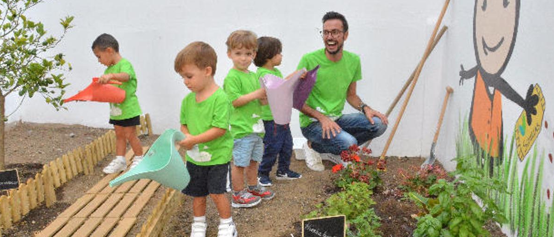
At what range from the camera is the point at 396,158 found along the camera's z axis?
17.7 ft

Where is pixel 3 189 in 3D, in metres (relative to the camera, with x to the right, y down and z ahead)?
(-2.21, 0.58, 3.96)

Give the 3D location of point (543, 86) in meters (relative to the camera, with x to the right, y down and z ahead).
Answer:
(1.48, -0.18, 2.77)

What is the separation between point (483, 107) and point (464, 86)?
1.72 feet

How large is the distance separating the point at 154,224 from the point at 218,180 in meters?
0.48

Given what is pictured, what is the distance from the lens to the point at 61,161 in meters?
4.26

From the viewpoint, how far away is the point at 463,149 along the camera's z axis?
14.0 ft

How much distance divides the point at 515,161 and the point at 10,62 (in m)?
3.75

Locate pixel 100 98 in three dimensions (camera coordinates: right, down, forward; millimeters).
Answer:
(-1544, -177, 4288)

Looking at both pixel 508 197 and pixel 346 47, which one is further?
pixel 346 47

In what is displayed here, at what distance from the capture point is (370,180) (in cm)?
408

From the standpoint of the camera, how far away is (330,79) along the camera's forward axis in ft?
15.6

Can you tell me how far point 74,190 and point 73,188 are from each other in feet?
0.12

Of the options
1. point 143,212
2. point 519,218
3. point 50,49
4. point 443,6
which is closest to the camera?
point 519,218

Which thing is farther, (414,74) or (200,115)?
(414,74)

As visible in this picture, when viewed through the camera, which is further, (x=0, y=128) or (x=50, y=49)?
(x=50, y=49)

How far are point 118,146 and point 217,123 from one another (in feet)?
6.82

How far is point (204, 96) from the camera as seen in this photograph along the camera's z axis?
3.10m

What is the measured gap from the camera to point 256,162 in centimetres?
412

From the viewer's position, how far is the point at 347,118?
4.87m

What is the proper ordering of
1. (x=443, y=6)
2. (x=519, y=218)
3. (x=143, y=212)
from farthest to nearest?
(x=443, y=6), (x=143, y=212), (x=519, y=218)

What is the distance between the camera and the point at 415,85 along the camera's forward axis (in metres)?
5.20

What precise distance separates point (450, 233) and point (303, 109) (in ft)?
7.31
